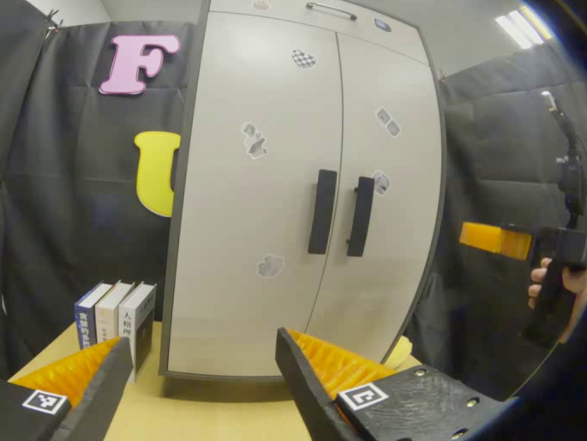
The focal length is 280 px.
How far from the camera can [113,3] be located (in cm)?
115.1

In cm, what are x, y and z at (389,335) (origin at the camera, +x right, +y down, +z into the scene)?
(25.5, 30.3, 58.5)

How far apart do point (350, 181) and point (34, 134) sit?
102.1cm

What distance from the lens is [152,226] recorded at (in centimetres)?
81.4

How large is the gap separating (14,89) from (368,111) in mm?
1139

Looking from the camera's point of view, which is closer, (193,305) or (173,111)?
(193,305)

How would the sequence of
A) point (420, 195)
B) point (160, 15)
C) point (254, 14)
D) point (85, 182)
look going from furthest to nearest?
point (160, 15) → point (85, 182) → point (420, 195) → point (254, 14)

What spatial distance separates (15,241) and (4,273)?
162 millimetres

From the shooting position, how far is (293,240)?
1.547ft

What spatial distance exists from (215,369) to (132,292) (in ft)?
0.921

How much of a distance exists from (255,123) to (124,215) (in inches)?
24.88

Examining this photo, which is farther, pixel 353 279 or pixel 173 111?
pixel 173 111

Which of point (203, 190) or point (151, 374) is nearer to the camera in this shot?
point (203, 190)

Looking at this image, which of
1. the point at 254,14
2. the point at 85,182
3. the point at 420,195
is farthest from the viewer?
the point at 85,182

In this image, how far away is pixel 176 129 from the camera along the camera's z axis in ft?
2.734

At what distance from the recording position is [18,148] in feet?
1.823

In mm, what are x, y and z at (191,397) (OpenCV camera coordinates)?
(-200, 510, 519)

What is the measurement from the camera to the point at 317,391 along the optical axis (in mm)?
92

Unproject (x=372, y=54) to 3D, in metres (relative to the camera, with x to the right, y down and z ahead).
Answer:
(0.209, -0.385, 0.478)

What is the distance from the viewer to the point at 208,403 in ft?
1.688

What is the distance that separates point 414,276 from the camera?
573mm

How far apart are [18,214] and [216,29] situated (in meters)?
0.926

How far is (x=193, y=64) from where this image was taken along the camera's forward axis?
37.8 cm
